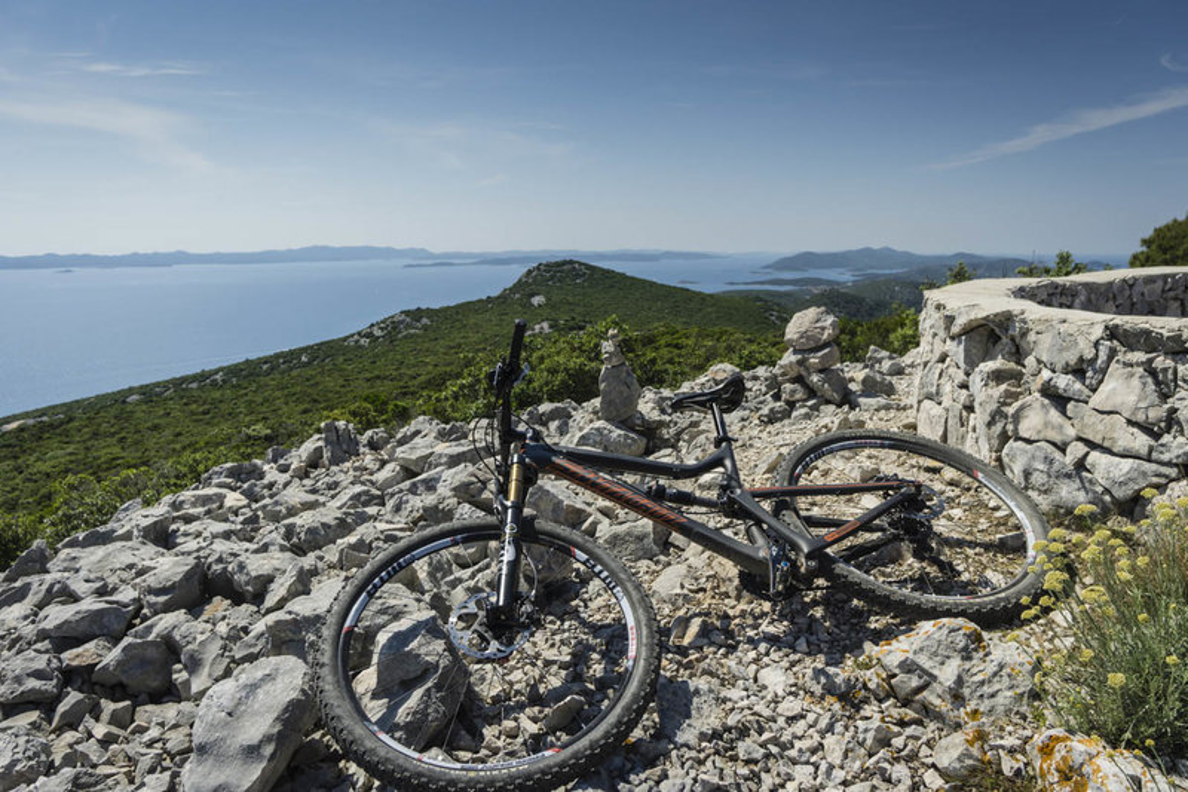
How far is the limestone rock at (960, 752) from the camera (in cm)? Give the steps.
Edges: (932, 755), (988, 756)
Real size ≈ 25.1 cm
Size in pixels = √((988 − 932)² + (756 − 755)²) = 56 px
Focal length ≈ 570 px
Distance from the camera = focal length × real size / size in pixels = 570 × 25.1 / 56 = 255.5 cm
